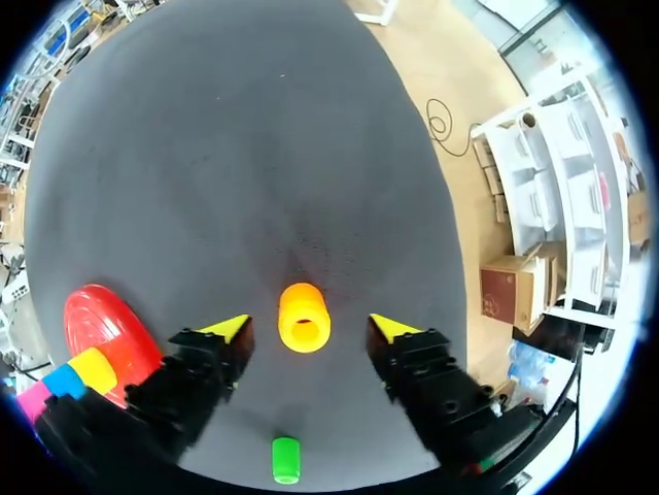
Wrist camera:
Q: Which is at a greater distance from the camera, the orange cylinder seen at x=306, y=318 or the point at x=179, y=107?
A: the point at x=179, y=107
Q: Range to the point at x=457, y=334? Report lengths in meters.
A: 0.166 m
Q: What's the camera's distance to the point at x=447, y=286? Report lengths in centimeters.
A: 16.4 cm
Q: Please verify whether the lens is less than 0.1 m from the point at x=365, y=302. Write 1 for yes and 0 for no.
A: 0
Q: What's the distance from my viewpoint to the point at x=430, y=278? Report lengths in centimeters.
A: 16.3 cm
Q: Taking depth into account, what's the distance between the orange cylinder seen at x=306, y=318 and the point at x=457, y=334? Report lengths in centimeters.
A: 16.1 cm
